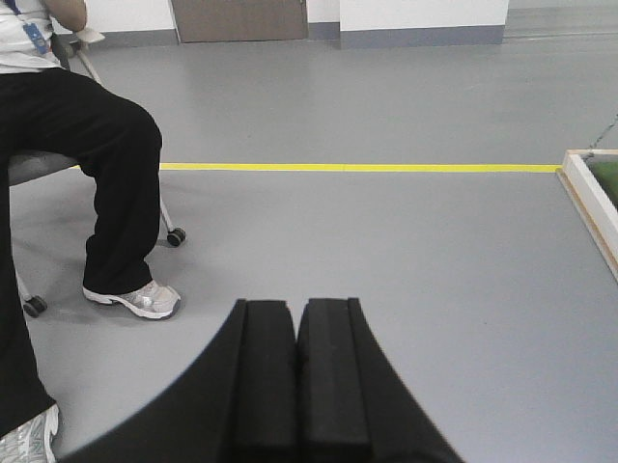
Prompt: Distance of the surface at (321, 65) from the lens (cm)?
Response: Approx. 288.8 cm.

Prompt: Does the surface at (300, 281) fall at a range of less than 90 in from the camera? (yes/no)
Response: Yes.

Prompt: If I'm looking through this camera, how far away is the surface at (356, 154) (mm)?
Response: Approx. 1968 mm.

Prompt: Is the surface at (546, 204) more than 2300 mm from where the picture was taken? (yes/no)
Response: No.

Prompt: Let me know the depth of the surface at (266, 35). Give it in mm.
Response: Approx. 3351 mm.

